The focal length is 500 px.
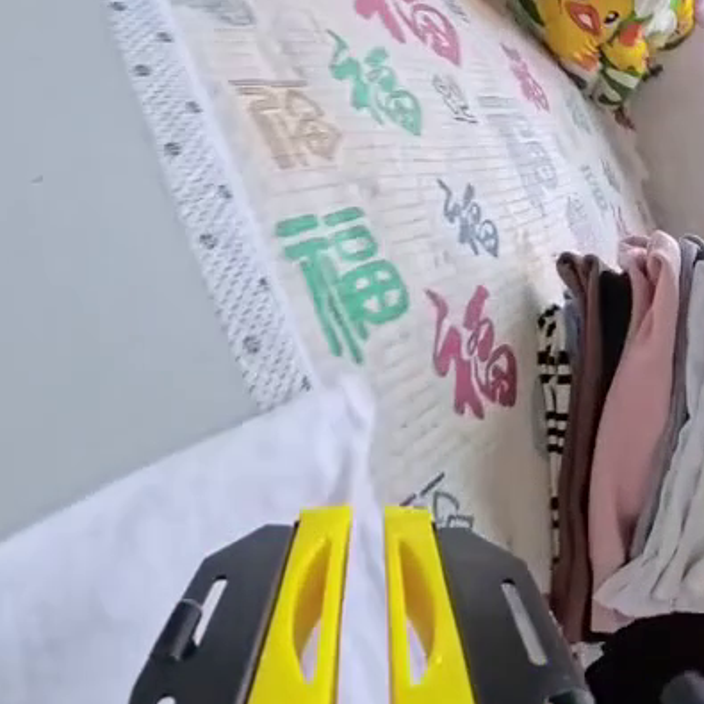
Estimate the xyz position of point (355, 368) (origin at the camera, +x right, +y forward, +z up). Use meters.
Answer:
(0.002, 0.331, -0.010)

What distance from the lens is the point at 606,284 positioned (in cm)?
45.2

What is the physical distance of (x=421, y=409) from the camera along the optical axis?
36.2 cm

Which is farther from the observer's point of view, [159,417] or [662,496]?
[662,496]

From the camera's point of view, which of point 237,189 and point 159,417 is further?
point 237,189

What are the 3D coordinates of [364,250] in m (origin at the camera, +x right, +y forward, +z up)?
(0.009, 0.367, 0.074)

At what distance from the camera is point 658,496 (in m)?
0.399

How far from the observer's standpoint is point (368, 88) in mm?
427

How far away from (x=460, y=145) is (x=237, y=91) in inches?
10.02

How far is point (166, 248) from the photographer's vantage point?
10.08 inches

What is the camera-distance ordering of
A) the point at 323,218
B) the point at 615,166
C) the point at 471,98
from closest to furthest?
the point at 323,218 → the point at 471,98 → the point at 615,166

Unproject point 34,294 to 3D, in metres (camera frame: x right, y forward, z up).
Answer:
(-0.139, 0.201, 0.033)

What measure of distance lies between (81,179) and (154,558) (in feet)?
0.623

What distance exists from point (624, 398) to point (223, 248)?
1.196 feet

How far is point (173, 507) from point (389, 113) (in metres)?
0.379

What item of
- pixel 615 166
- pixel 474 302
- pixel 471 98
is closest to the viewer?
pixel 474 302

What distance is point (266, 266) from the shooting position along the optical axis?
30.2 cm

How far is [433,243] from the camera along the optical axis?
16.58 inches

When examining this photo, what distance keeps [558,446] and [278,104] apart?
0.396 meters

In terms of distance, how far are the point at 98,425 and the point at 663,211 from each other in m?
1.457

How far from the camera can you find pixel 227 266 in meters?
0.281

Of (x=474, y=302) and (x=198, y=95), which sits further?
(x=474, y=302)

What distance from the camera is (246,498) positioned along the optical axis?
9.11 inches
